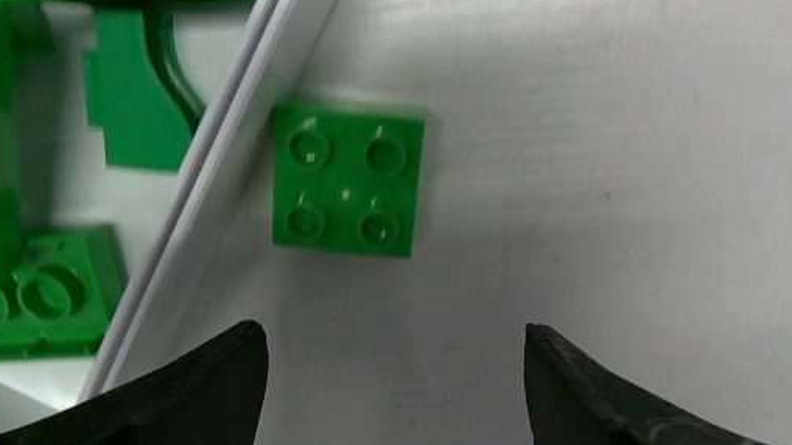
Question: open gripper how much for the stray green brick?
(1) 13.0 cm (2) 3.1 cm (3) 6.3 cm
Answer: 2

Question: How far is the stray green brick from where the picture was taken?
(1) 35.2 cm (2) 13.3 cm (3) 8.1 cm (4) 21.6 cm
Answer: 2

